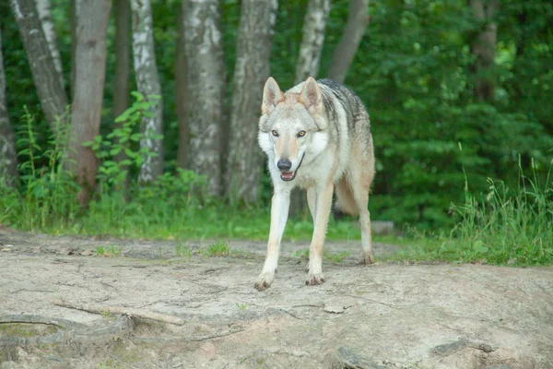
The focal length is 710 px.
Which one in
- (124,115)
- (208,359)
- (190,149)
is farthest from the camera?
(190,149)

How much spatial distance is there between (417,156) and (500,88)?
9.80 feet

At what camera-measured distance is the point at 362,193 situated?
24.6 ft

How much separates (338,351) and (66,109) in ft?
22.4

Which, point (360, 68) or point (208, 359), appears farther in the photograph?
point (360, 68)

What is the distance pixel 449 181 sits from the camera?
1587 centimetres

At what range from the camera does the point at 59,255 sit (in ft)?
23.3

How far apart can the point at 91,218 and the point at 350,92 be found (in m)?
4.12

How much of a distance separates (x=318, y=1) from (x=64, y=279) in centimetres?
842

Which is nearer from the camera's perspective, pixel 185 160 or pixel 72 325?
pixel 72 325

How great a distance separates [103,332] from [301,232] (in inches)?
245

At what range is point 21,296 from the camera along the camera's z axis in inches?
215

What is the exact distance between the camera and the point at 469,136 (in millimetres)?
15844

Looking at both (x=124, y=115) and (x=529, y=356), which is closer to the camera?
(x=529, y=356)

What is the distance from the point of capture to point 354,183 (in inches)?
294

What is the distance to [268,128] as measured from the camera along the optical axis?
6297mm

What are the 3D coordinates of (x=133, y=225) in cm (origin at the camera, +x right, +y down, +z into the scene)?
(-197, 56, 977)

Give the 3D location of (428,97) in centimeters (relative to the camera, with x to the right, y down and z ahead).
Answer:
(374, -215, 1755)

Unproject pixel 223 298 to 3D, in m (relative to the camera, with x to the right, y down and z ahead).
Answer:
(-0.43, 0.92, 5.76)

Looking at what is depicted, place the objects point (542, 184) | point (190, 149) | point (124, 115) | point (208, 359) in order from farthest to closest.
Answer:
point (542, 184) > point (190, 149) > point (124, 115) > point (208, 359)

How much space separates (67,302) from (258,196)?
723cm

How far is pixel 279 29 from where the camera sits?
18.0 metres

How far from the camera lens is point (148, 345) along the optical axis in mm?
5070
